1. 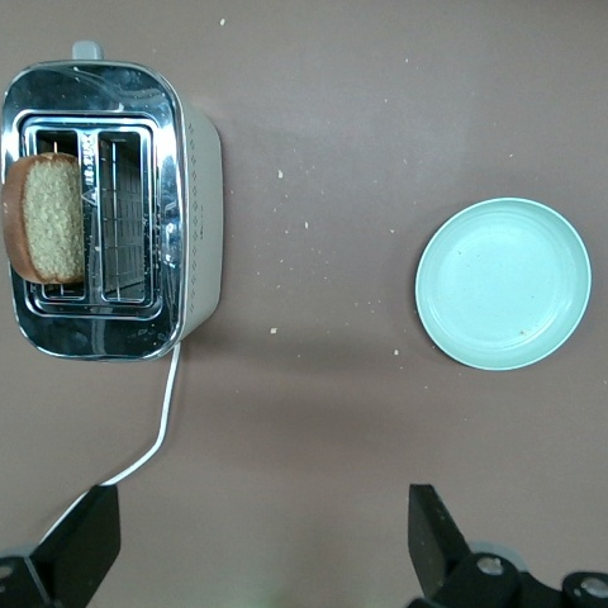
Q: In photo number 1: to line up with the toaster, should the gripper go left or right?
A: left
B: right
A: A
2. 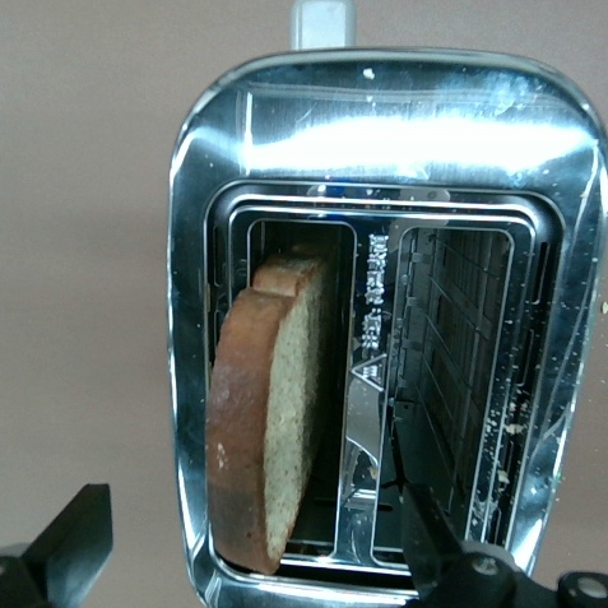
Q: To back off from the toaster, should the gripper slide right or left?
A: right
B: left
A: B
